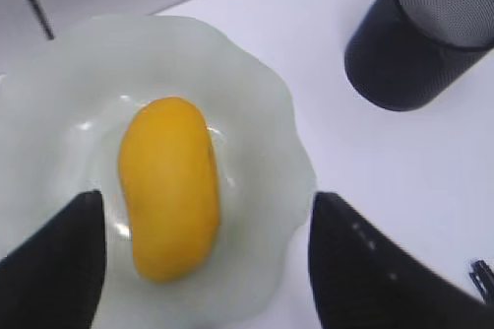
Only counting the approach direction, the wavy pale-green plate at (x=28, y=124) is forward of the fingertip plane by 8 in.
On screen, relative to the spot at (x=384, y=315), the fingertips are higher.
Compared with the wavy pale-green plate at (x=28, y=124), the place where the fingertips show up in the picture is lower.
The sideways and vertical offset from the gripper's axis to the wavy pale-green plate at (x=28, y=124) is 5 in left and 2 in down.
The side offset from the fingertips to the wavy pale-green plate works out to 5 in left.
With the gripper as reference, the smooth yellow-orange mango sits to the left.
